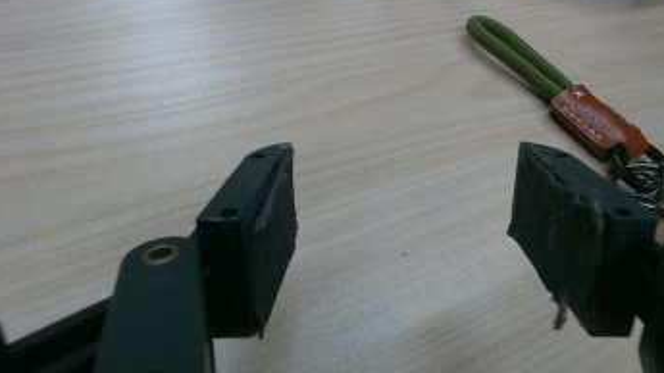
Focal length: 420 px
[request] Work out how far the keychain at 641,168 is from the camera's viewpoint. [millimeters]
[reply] Around 164mm.
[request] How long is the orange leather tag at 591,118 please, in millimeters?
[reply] Around 40mm.
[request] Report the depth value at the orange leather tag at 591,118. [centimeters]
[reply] Around 17.6cm.
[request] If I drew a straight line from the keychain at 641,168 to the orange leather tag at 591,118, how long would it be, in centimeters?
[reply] Around 2.7cm.
